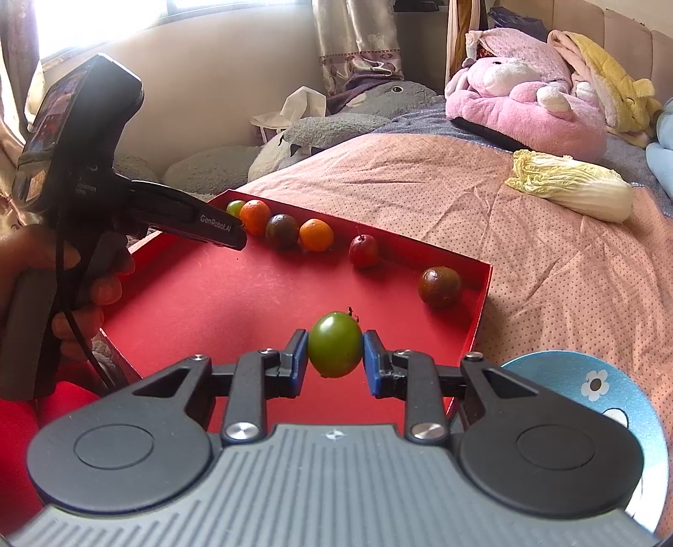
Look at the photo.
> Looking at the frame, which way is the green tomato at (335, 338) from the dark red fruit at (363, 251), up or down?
down
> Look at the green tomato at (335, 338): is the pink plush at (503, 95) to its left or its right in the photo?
right
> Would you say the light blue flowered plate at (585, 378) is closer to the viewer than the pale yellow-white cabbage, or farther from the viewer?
closer
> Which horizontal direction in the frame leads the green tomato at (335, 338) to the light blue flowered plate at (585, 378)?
right
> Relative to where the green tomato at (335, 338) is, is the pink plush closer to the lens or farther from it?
farther
